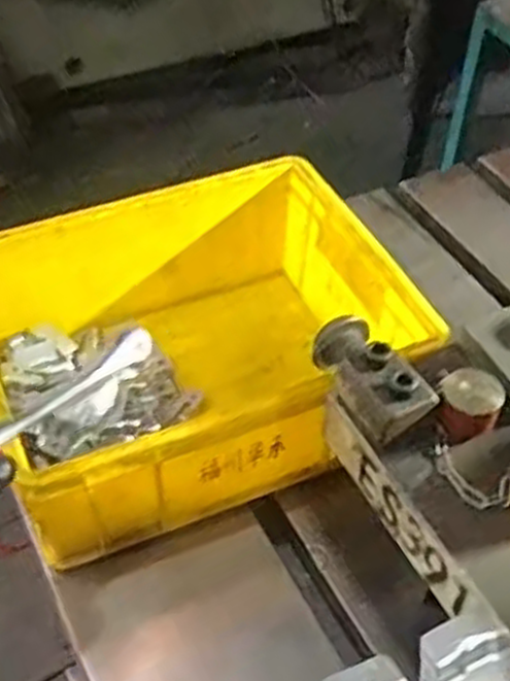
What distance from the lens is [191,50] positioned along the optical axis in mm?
2808

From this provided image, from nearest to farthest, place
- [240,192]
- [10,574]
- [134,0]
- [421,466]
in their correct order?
[421,466] → [240,192] → [10,574] → [134,0]

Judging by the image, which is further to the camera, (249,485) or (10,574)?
(10,574)

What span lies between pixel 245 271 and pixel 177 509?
288 mm

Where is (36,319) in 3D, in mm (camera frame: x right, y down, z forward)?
(-199, -18, 752)

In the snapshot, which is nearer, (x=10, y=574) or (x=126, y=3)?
(x=10, y=574)

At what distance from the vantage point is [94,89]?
2738mm

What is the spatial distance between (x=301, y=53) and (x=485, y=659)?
2659mm

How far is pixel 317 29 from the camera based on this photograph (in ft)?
8.99

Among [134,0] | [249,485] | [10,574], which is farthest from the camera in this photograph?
[134,0]

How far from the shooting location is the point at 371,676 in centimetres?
39.1

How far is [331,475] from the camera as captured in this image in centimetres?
67.4

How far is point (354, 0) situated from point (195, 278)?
206.9 centimetres

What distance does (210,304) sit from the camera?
2.706 ft

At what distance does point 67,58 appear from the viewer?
2628mm

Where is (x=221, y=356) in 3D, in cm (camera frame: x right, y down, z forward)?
(-3.2, 1.6, 77.6)

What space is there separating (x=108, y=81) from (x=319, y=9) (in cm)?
69.7

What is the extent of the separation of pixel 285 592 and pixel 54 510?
0.606 feet

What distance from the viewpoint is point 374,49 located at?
2.76 meters

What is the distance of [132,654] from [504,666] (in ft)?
1.00

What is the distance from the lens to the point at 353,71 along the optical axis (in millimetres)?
2830

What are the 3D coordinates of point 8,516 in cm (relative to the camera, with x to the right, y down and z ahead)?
(-48.6, 34.7, 158.7)

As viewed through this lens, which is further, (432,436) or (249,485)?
(249,485)
